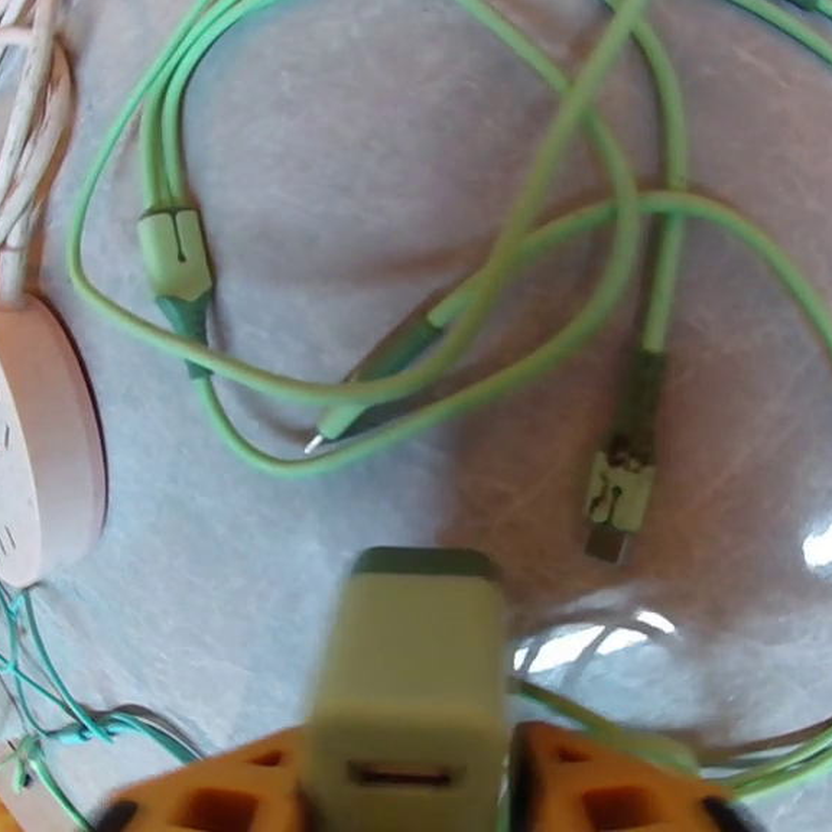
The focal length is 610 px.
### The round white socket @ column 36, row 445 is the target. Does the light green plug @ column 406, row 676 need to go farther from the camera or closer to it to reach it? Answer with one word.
Farther

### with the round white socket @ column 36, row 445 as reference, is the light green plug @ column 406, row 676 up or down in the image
Down

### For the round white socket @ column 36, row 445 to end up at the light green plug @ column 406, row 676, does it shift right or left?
Right

